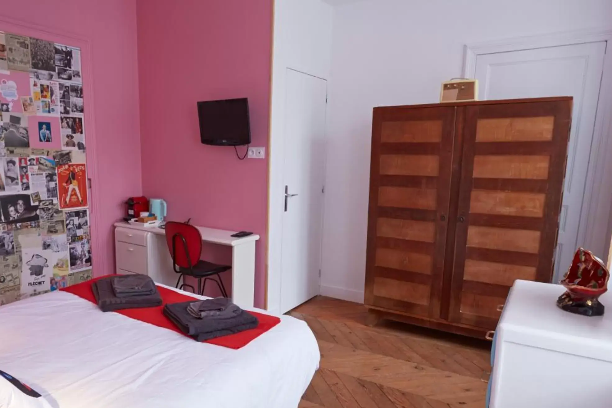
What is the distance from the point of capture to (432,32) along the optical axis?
155 inches

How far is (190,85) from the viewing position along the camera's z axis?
3872 mm

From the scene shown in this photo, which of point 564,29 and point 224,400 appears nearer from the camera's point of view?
point 224,400

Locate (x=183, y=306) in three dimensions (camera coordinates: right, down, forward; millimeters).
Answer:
(-611, 509, 2169)

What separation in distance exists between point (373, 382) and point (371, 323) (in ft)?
3.30

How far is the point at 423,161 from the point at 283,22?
1.51m

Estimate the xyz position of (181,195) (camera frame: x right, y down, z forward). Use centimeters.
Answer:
(-113, -8, 402)

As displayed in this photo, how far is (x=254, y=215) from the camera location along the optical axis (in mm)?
3696

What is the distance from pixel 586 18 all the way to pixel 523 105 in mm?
915

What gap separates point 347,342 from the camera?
3.43m

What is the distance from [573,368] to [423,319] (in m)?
1.99

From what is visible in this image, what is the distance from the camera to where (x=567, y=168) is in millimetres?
3573

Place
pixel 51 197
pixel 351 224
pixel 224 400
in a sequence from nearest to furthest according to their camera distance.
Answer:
pixel 224 400
pixel 51 197
pixel 351 224

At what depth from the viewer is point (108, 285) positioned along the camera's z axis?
2.38m

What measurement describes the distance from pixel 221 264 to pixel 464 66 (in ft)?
8.29

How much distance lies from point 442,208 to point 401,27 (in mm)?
1647

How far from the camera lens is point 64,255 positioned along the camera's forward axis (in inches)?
136

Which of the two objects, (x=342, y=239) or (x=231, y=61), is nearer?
(x=231, y=61)

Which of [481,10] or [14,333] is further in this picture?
[481,10]

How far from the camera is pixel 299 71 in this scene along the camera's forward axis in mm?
3869

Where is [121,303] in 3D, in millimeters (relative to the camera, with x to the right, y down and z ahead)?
(-953, 515, 2212)

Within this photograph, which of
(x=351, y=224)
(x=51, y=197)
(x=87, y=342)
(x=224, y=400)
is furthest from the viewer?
(x=351, y=224)

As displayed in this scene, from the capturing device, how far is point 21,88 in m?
3.08
